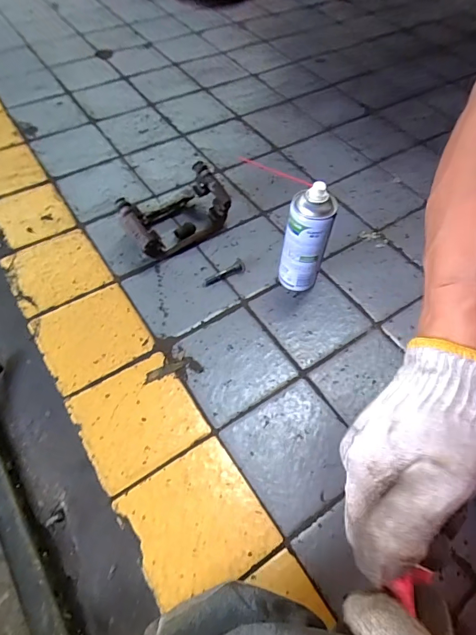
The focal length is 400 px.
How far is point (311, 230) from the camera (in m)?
0.58
